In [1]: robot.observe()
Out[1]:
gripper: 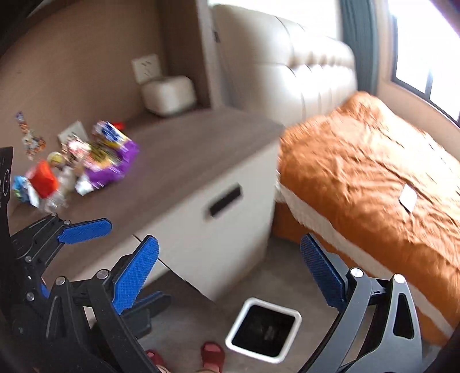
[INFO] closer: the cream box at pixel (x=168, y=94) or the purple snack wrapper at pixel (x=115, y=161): The purple snack wrapper.
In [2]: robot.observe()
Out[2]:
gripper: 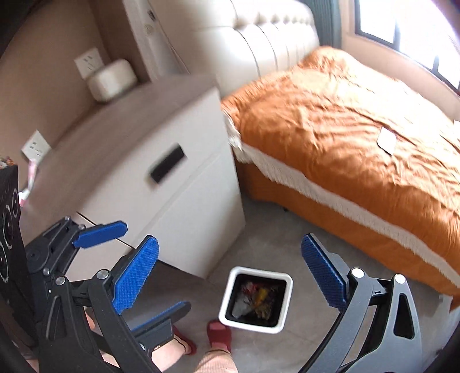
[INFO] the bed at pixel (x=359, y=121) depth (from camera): 56.0 centimeters.
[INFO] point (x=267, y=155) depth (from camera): 59.6 centimeters.
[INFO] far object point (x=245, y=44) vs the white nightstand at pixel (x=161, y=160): Point (x=245, y=44).
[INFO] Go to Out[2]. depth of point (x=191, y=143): 32.3 centimeters.
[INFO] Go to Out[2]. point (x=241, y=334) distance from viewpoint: 61.6 centimeters.
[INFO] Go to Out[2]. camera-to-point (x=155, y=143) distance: 25.1 centimeters.
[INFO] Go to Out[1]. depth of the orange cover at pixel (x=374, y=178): 55.9 centimeters.
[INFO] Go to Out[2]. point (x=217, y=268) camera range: 83.1 centimeters.
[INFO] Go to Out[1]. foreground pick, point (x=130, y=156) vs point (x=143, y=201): Point (x=143, y=201).
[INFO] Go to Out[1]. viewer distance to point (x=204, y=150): 28.2 centimeters.
